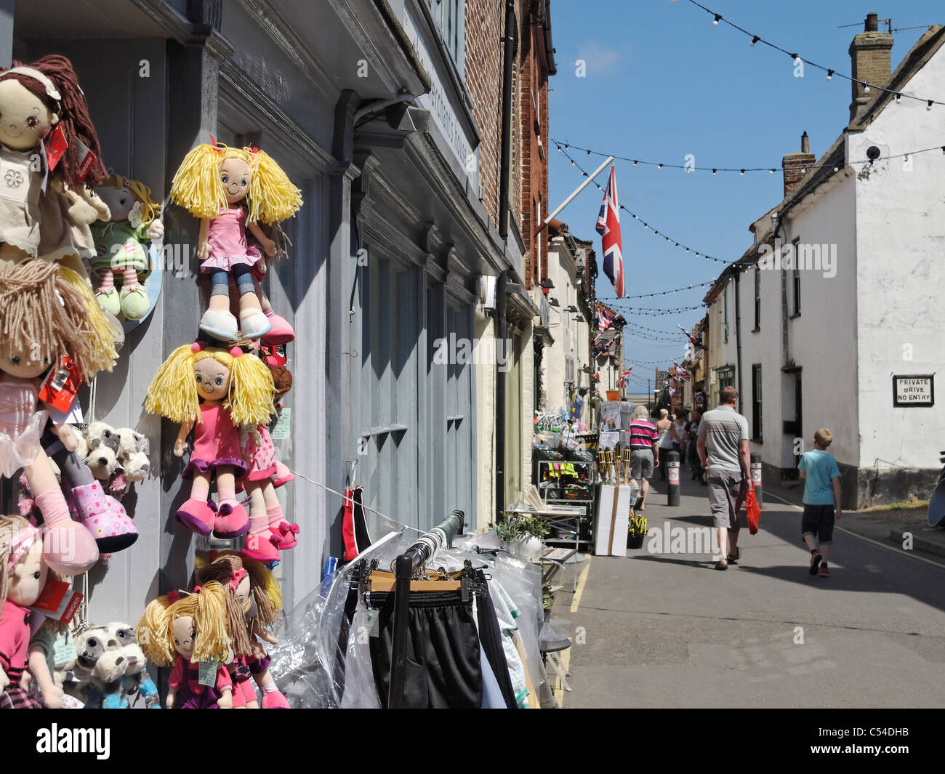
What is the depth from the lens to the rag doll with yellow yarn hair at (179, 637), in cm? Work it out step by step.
Edge pixels: (209, 581), (208, 709)
True span across the line of sight ≈ 35.9 cm
Apparent span = √((209 − 208)² + (709 − 581)²) = 128 px
Focal length ≈ 850 px
Distance = focal length × true span / apparent span = 850 × 35.9 / 128 = 238.4 cm
